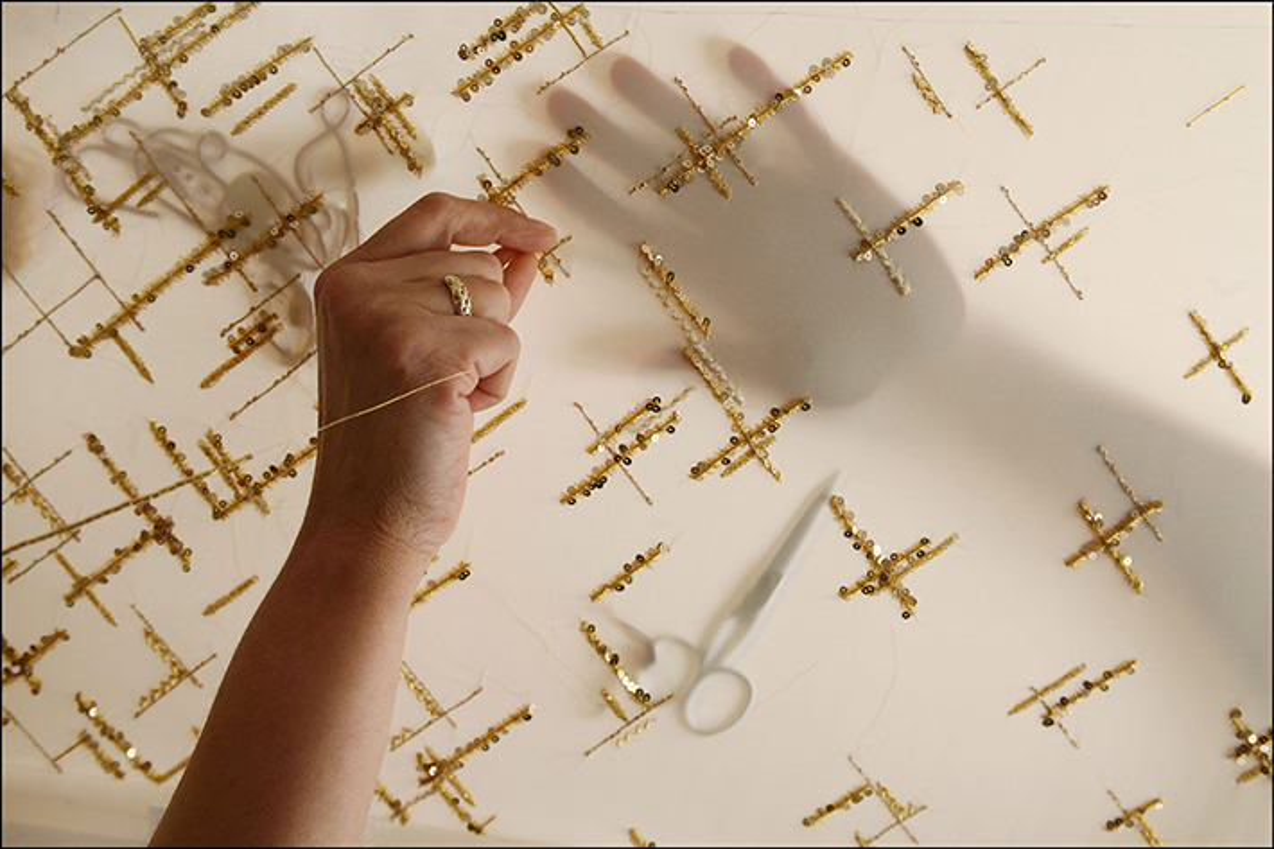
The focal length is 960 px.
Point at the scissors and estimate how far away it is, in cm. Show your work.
Location: (743, 627)
Edges: (691, 729), (837, 474)
Apparent size = √((837 − 691)² + (729 − 474)²) = 294 px
Real size ≈ 10.5 cm
Distance = focal length × real size / apparent size = 960 × 10.5 / 294 = 34.3 cm
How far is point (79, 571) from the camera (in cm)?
35.2
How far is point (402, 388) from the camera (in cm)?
26.1
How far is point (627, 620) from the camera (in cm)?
34.4
